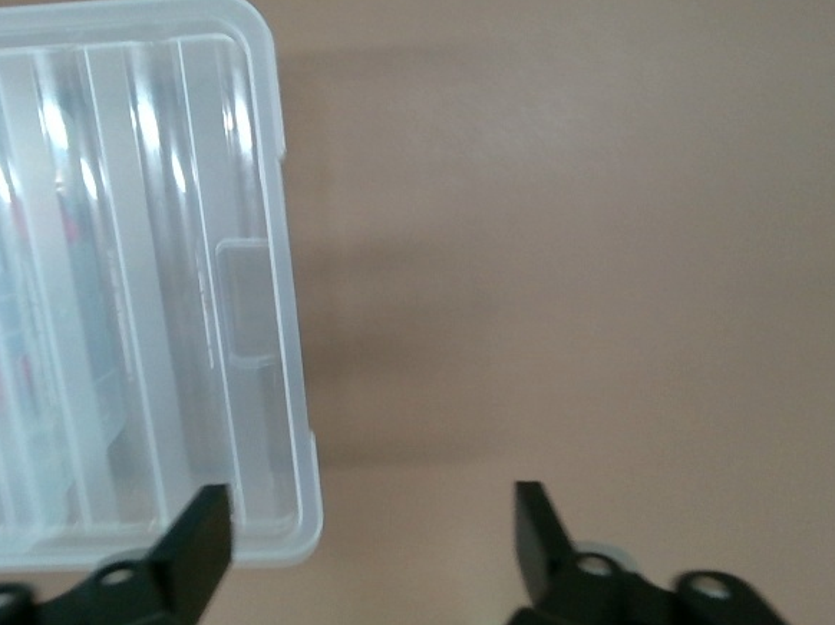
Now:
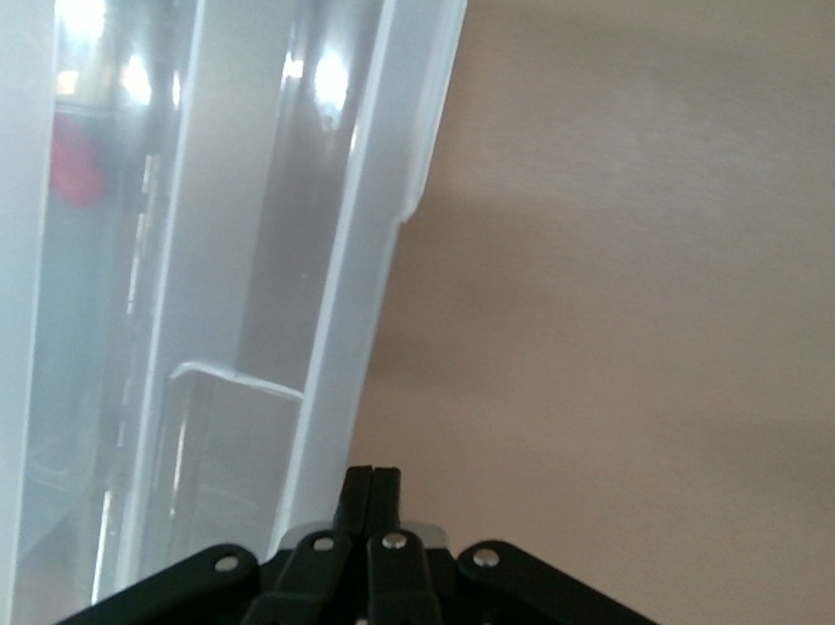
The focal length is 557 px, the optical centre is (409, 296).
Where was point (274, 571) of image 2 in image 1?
on the gripper
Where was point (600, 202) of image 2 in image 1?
[354, 144]
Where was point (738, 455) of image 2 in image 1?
[476, 254]
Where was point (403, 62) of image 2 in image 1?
[211, 107]
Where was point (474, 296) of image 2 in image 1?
[309, 216]
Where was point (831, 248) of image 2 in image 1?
[475, 130]
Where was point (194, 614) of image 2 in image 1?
on the gripper
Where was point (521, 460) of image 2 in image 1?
[368, 300]
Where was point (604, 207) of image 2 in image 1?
[357, 146]
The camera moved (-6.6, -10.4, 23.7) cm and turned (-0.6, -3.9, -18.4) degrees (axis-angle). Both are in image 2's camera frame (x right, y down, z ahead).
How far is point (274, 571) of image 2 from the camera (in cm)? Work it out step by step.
Match in image 1: it moves with the camera, so can't triangulate
Estimated depth ≈ 11.5 cm
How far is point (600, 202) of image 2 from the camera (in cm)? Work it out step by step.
Match in image 1: (354, 144)
Lens distortion: small
Corrected for the turn = (354, 144) rotated by (0.6, 3.9, 18.4) degrees = (443, 134)
Parallax in x = 443 - 600 = -157 px
Pixels from centre = 443 - 409 = 34 px
Depth = (focal length × move right - pixels from centre × move ahead) / parallax = (557 × (-6.6) - 34 × 23.7) / (-157) = (-3676.2 - 805.8) / (-157) = -4482 / (-157) = 28.5 cm
